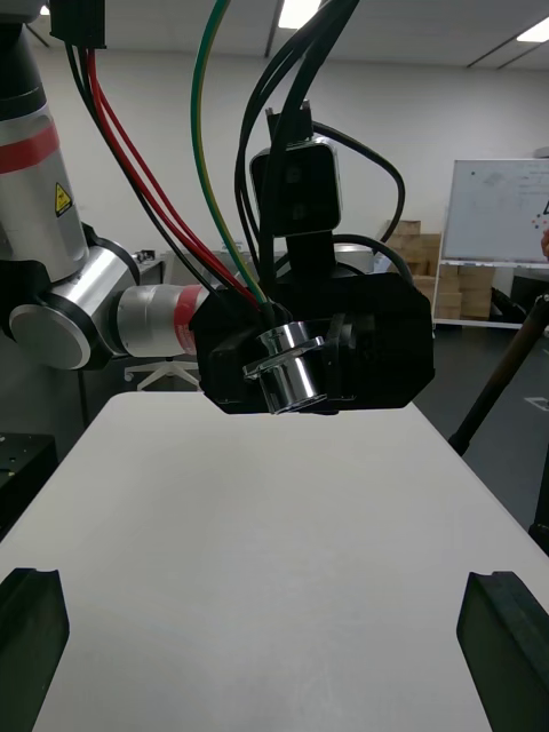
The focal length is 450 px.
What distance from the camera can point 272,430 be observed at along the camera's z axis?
93.2cm

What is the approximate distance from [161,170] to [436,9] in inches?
109.88

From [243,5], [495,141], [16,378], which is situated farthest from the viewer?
[495,141]

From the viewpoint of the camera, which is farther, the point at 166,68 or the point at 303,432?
the point at 166,68

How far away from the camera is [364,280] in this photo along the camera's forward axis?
0.669 feet

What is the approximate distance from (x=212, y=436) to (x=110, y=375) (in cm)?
266.5

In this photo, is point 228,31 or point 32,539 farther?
point 228,31

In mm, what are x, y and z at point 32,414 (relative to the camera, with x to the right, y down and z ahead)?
(-1408, 283, 2673)

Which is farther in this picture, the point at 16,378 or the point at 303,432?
the point at 16,378

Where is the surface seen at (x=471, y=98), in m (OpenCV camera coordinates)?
(2.112, -2.787, 4.611)

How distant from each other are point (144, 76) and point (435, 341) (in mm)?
3911

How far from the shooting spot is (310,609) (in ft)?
1.654

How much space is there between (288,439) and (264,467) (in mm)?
116

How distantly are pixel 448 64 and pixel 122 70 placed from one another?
10.704 feet

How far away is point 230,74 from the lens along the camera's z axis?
4408mm

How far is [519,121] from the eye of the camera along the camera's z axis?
4.687 metres

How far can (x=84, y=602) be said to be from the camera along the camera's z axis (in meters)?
0.509

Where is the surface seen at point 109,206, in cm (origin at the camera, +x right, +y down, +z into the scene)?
(-166.1, -168.4, 467.8)

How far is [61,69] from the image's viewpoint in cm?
430.8

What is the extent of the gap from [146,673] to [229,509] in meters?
0.267

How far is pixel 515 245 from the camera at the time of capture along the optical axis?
14.099 ft

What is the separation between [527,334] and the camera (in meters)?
1.002

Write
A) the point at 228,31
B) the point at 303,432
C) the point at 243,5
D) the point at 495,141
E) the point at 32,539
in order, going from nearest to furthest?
1. the point at 32,539
2. the point at 303,432
3. the point at 243,5
4. the point at 228,31
5. the point at 495,141
